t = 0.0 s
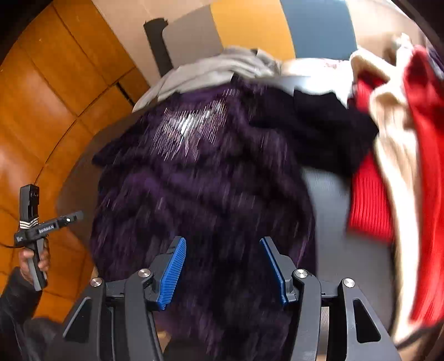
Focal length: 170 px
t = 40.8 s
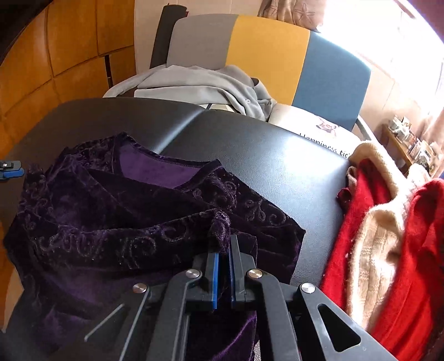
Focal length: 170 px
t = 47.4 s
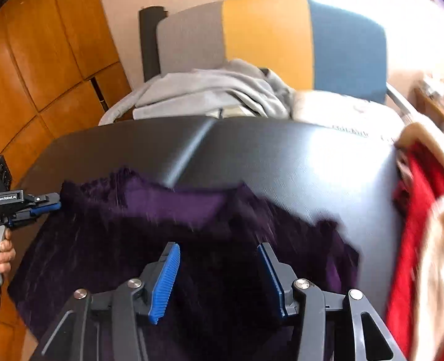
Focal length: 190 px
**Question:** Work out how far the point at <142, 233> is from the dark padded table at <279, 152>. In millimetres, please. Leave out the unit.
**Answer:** 228

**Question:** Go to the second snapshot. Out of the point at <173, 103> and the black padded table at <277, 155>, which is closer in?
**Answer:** black padded table at <277, 155>

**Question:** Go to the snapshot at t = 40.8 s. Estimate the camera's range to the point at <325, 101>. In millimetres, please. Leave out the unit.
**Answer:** 646

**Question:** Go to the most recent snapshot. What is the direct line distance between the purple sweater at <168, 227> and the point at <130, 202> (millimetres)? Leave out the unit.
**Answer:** 82

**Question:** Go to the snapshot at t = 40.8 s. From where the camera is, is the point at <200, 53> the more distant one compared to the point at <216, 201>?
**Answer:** Yes.

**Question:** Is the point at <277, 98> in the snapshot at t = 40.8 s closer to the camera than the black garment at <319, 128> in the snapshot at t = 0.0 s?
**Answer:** No.

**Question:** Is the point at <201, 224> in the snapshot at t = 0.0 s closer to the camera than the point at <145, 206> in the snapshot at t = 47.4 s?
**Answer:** Yes.

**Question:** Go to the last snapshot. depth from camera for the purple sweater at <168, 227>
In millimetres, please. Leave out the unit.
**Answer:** 192

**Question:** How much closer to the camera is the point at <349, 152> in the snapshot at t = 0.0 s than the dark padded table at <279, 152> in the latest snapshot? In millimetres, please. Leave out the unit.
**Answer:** 126

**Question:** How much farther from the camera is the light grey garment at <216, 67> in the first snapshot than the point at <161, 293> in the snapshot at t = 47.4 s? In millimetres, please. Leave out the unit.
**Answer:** 544

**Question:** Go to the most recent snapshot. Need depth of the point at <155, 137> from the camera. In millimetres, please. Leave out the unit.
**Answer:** 377

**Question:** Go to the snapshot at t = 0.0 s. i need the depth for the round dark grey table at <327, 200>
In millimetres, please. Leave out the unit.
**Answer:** 184

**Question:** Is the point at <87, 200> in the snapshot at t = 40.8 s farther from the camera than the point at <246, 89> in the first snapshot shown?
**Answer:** No.

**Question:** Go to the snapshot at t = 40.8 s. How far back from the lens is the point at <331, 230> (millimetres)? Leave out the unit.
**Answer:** 227

